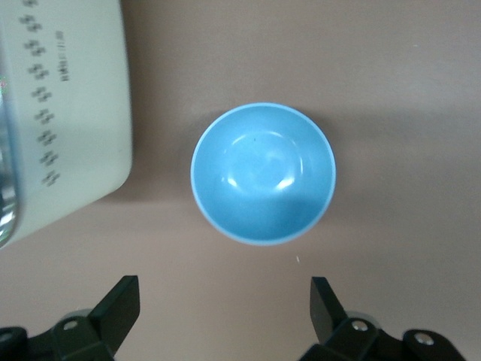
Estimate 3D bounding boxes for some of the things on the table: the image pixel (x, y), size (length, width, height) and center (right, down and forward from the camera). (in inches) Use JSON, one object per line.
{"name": "blue bowl", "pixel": [263, 174], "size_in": [5.2, 5.2, 2.1], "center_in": [0.9, -0.3, 11.9]}

